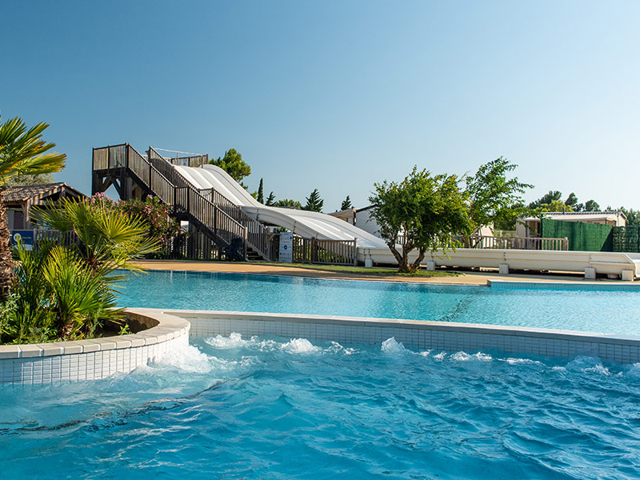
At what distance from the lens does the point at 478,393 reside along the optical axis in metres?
4.82

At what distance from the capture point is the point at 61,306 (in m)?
5.12

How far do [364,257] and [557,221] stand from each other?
47.6 feet

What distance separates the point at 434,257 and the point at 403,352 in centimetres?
1197

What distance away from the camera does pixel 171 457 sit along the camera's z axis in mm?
3384

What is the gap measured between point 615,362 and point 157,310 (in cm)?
512

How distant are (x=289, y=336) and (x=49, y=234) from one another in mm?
3089

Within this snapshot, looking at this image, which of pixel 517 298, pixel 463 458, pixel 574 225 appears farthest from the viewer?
pixel 574 225

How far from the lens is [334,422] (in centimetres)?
410

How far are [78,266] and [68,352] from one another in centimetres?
113

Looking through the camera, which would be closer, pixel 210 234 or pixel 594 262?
pixel 594 262

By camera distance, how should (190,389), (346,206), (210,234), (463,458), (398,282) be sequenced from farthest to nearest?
1. (346,206)
2. (210,234)
3. (398,282)
4. (190,389)
5. (463,458)

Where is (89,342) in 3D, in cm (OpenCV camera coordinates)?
(-200, 89, 465)

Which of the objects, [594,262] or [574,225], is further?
[574,225]

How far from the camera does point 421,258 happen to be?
16614 millimetres

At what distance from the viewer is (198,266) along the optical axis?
1852 centimetres

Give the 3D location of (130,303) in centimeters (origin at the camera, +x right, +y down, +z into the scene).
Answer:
(-333, 111, 941)

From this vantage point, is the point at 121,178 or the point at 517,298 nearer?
the point at 517,298

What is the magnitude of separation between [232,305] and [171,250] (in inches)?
592

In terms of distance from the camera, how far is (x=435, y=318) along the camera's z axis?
8.44 metres

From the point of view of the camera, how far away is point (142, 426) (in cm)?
387

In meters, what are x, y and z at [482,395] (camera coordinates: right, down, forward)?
(1.38, 1.32, 4.76)

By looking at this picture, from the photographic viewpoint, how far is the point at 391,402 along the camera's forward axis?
4.59 metres
